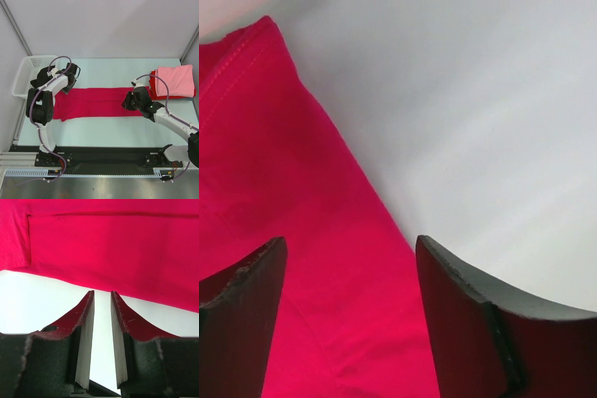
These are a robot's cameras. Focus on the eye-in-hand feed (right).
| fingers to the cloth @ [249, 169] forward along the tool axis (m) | 0.046 |
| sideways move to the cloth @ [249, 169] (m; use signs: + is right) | -0.053 |
